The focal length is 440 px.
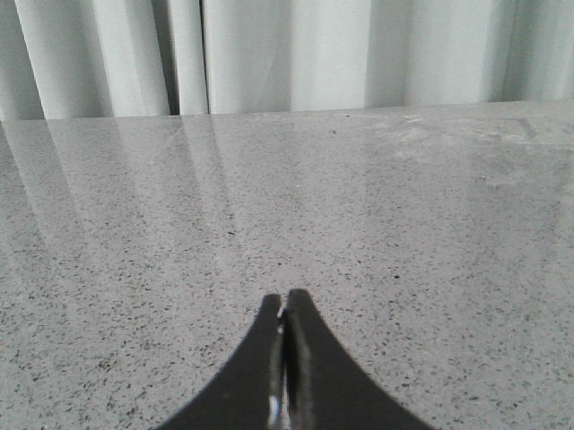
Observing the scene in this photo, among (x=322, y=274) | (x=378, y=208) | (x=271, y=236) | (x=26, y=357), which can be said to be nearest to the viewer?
(x=26, y=357)

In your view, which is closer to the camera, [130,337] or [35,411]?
[35,411]

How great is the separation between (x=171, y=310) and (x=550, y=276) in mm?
223

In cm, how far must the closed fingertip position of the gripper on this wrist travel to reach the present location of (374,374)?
10.8

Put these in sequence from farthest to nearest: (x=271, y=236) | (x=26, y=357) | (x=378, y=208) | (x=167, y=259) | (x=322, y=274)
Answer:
(x=378, y=208) > (x=271, y=236) > (x=167, y=259) > (x=322, y=274) > (x=26, y=357)

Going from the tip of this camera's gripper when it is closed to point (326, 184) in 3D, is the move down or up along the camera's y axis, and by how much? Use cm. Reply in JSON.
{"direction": "up", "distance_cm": 5.1}

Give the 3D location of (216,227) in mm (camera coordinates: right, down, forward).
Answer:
(-52, 18, 342)

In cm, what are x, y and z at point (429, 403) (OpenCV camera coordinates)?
(6.2, 8.5, 19.0)

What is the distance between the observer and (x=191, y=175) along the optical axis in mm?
445

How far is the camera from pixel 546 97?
637 mm

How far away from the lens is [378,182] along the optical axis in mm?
403

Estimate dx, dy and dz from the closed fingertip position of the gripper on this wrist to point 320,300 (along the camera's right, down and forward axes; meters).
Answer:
(0.018, 0.024, 0.139)

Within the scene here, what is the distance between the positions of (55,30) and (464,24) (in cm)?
56.7

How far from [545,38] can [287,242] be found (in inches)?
20.59

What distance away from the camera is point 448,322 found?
0.769ft

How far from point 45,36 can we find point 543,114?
0.682 meters

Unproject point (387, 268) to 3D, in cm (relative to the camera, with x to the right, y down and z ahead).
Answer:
(6.6, 4.0, 28.0)

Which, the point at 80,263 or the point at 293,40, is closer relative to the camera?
the point at 80,263

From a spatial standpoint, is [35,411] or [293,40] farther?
[293,40]

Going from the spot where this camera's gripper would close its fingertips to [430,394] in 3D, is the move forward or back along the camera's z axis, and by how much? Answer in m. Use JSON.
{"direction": "forward", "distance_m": 0.077}

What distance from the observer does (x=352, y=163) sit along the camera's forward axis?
17.78 inches

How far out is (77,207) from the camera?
15.37 inches

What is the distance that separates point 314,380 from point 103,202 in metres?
0.363

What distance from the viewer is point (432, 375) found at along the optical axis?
0.667 feet

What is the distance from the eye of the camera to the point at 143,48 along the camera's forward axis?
0.622 meters

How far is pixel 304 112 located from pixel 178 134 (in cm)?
19.0

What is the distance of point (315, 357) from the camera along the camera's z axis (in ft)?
0.265
